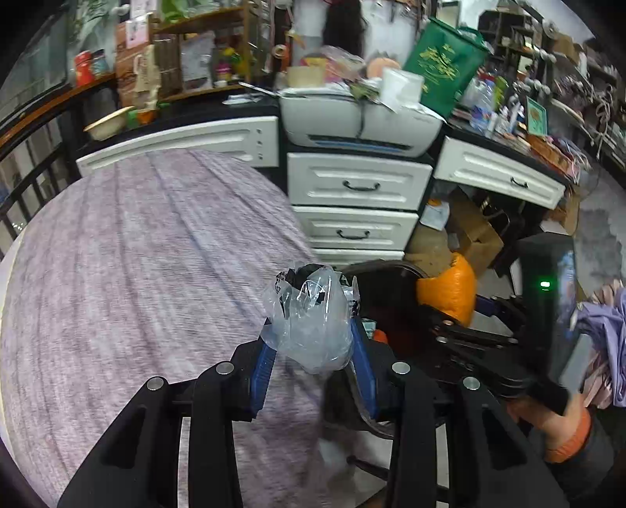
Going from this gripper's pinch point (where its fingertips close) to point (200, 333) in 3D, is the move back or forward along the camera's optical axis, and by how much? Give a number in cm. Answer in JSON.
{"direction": "forward", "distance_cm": 3.3}

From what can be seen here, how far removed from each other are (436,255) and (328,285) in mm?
939

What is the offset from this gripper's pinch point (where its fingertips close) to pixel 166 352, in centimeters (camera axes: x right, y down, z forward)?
(-11.2, 3.4, 1.9)

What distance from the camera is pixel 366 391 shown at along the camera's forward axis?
0.07m

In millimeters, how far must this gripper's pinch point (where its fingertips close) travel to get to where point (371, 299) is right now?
392

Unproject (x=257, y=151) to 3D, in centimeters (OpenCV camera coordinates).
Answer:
(-15.0, -29.7, 58.0)

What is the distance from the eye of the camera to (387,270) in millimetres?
444

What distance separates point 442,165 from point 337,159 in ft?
1.08

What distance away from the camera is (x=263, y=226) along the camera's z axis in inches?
9.66

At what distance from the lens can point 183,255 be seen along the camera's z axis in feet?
0.70

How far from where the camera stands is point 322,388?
0.14m

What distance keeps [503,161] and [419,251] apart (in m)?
0.51

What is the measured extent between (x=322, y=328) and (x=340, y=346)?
0.01 m

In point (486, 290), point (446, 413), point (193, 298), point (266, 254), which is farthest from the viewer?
point (486, 290)

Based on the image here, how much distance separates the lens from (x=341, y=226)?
78.2 cm

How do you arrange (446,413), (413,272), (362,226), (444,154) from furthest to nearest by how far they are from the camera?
(362,226) → (444,154) → (413,272) → (446,413)

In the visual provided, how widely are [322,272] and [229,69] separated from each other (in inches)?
34.85

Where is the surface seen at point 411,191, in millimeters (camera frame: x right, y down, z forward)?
(304, -224, 689)

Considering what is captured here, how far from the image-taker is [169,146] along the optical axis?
1.749 ft

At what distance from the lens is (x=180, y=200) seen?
277 mm

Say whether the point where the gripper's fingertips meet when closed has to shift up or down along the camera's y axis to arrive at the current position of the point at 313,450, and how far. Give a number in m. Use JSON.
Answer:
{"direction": "down", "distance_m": 0.082}

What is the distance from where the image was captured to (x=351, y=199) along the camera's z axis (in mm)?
716

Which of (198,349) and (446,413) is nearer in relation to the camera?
(446,413)

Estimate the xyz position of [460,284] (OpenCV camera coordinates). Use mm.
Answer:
(134, 20, 190)

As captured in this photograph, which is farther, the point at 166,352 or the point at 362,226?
the point at 362,226

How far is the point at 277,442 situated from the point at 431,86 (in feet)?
2.72

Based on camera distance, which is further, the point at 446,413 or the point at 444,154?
the point at 444,154
